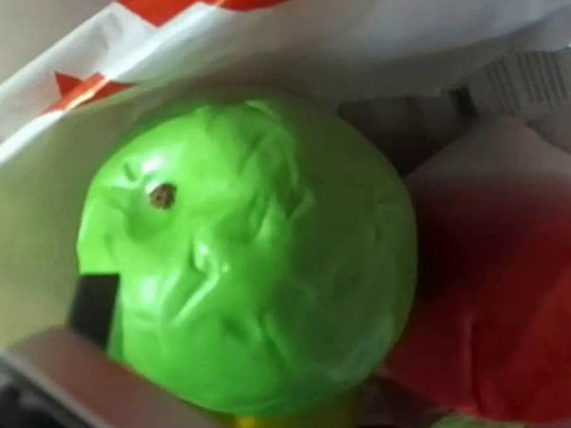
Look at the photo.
the point at (447, 107) range from camera: 10 inches
closer: the wrinkled green fruit at (251, 255) or the point at (371, 124): The wrinkled green fruit at (251, 255)
Distance (the wrinkled green fruit at (251, 255), the point at (66, 119)): 2 inches
